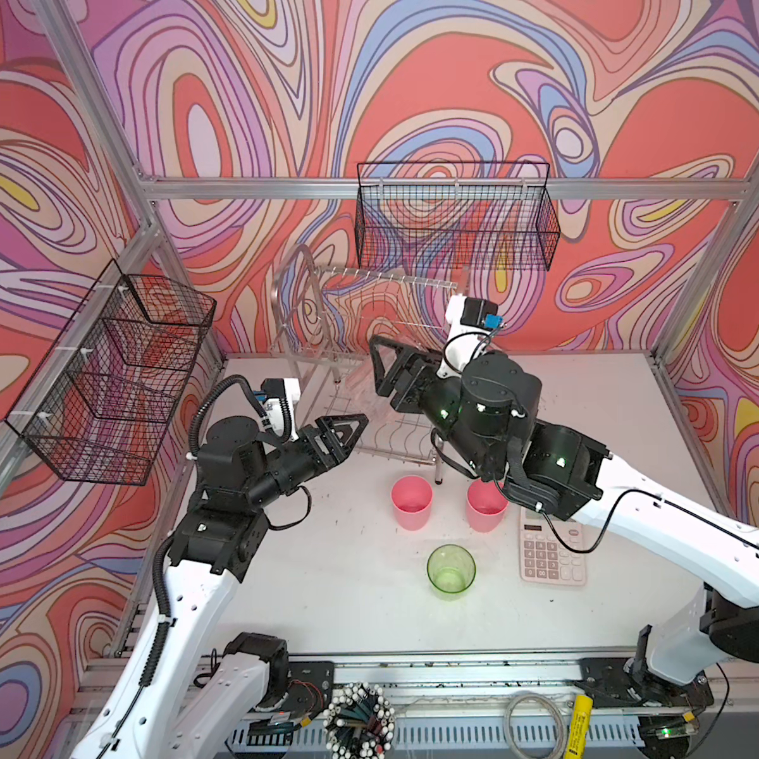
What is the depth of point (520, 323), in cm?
122.1
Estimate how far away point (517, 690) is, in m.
0.759
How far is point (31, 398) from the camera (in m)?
0.653
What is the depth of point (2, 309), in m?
0.624
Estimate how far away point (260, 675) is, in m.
0.616
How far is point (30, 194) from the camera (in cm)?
67.5
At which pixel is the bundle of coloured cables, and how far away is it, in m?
(360, 712), 0.602 m
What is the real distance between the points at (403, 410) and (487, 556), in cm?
50.6
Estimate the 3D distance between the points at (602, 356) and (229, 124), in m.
1.025
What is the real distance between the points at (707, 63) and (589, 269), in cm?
41.0
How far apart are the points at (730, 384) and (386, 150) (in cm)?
87.3
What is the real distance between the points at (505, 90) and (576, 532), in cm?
83.0
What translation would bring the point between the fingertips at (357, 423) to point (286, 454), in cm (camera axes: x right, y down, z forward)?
-8.0, 3.5, -9.2
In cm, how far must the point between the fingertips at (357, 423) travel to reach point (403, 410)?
19.4
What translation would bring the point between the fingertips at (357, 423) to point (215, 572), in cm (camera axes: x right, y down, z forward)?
-11.6, 14.1, -21.6
